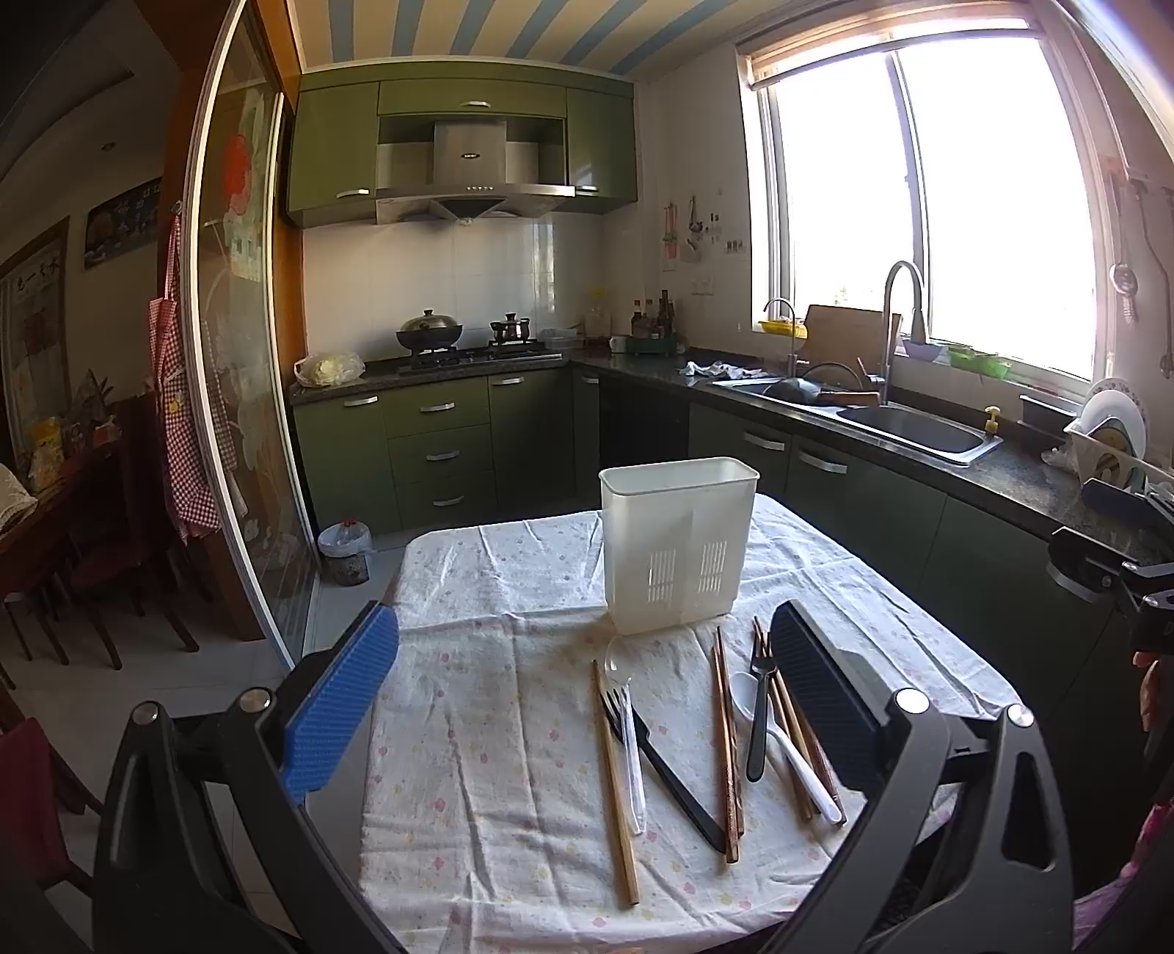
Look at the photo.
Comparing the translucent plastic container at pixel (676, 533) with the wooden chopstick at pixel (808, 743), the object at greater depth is the translucent plastic container.
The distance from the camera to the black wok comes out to 75.9in.
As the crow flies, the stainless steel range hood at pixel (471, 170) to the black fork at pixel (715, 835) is 93.9in.
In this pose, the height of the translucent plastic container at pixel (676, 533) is 6.2in.
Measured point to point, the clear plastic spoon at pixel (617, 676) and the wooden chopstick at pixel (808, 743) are 7.1in apart.
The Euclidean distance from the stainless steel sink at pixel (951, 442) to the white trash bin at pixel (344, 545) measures 83.7in.
